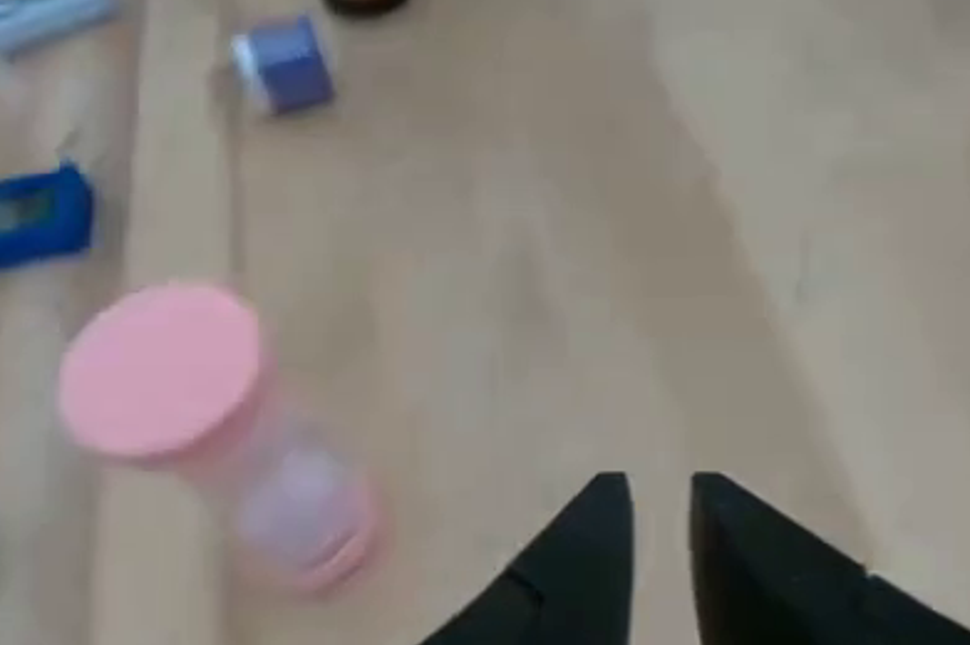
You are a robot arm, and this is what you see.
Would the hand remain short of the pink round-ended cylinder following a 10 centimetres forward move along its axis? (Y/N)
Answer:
N.
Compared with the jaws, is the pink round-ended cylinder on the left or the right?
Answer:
left
